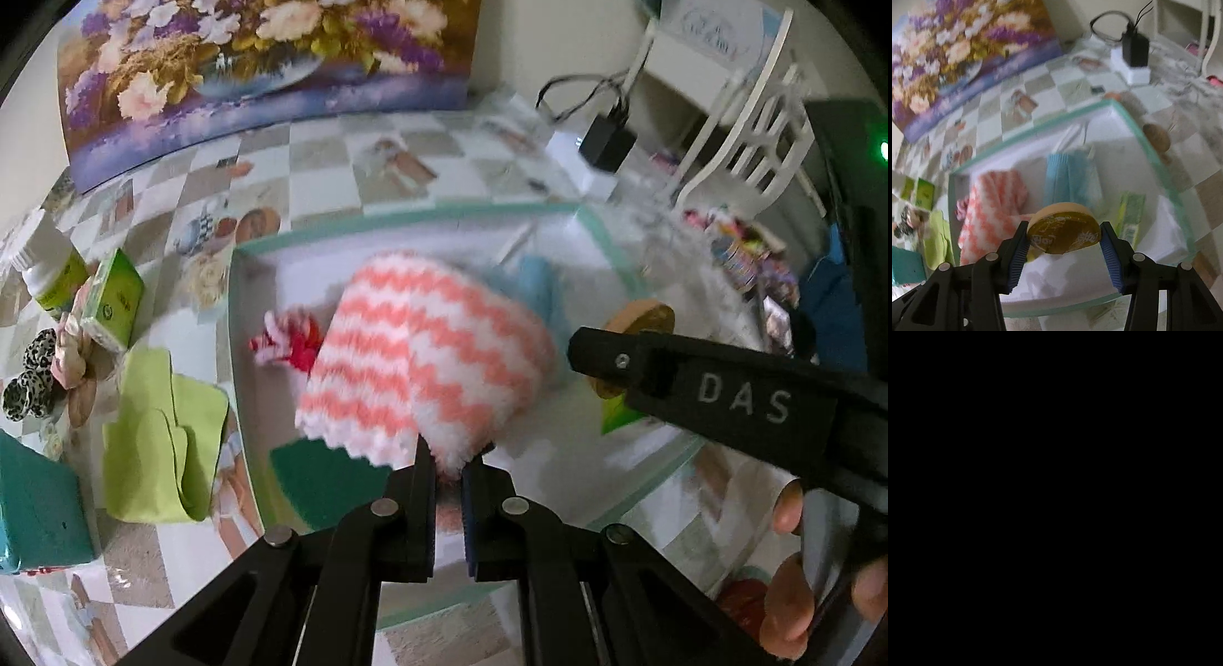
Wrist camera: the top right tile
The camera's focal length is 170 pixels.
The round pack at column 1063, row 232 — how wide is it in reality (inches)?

1.8

